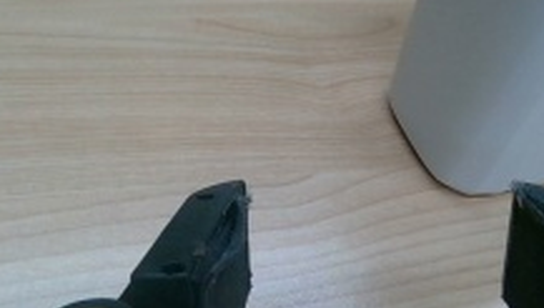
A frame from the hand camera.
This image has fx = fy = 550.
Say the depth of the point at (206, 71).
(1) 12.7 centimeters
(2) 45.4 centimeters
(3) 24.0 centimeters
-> (3)
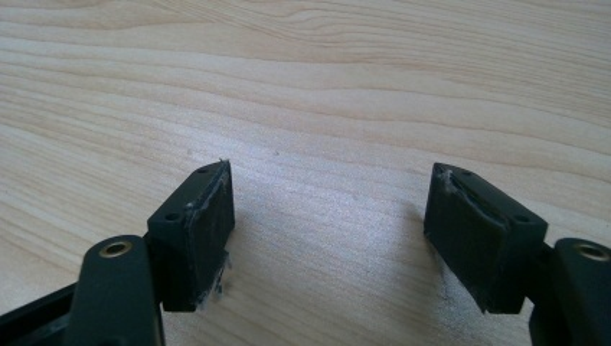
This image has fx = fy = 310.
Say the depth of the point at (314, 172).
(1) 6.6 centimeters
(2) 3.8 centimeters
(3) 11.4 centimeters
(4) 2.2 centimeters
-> (3)
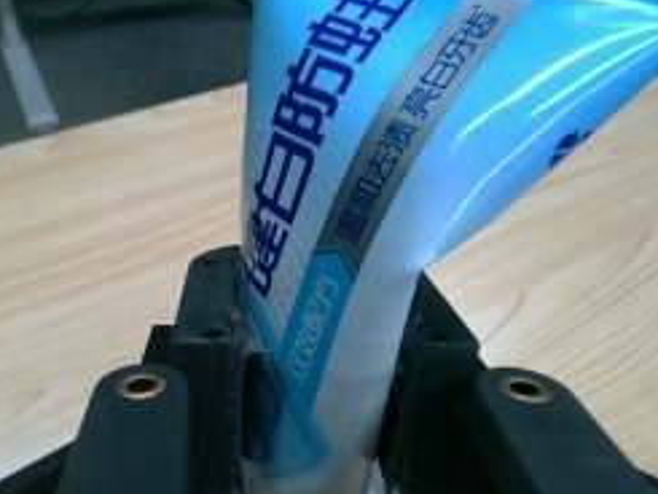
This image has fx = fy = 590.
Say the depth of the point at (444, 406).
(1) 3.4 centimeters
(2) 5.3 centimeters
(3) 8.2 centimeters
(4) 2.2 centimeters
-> (3)
